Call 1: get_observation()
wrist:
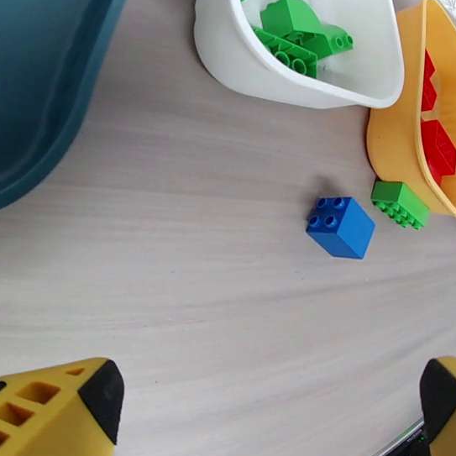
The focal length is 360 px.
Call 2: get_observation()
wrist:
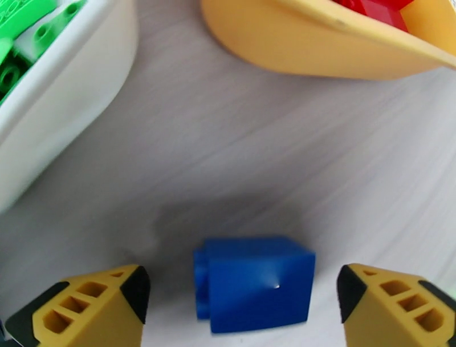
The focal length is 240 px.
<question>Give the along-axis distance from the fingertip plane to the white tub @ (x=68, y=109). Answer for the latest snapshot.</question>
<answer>5 millimeters from the fingertips.</answer>
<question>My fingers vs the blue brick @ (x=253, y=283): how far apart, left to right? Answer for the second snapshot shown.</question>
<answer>Probably 4 millimeters right.</answer>
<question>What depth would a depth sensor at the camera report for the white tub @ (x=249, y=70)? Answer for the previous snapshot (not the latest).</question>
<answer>Estimated at 182 millimeters.</answer>
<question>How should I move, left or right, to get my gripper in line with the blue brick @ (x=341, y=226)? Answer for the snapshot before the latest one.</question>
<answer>From what I can see, right.</answer>
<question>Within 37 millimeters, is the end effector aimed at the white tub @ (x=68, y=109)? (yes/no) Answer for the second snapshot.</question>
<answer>no</answer>
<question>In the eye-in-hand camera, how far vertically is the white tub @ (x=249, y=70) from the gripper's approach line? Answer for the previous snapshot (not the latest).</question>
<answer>That's 73 millimeters up, gripper frame.</answer>
